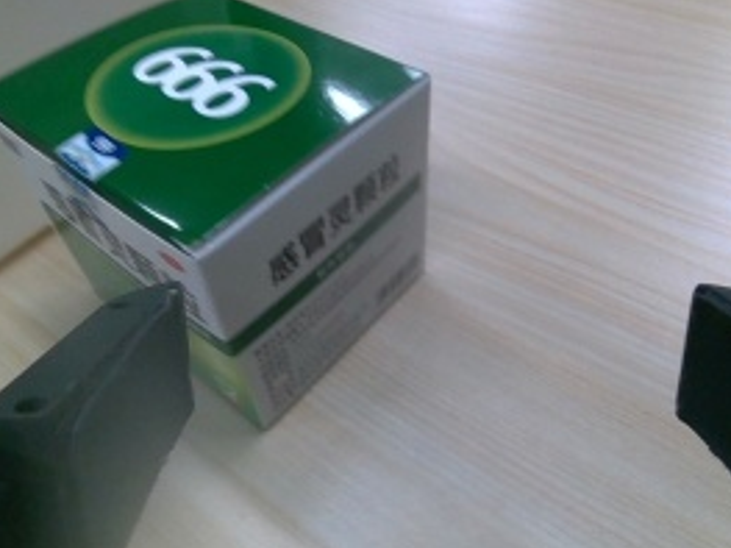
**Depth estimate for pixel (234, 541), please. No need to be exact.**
The camera is 15 centimeters from pixel (234, 541).

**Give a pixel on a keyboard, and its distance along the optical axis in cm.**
I can't find the keyboard in this picture.

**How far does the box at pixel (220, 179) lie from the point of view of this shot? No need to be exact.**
That's 13 centimeters.

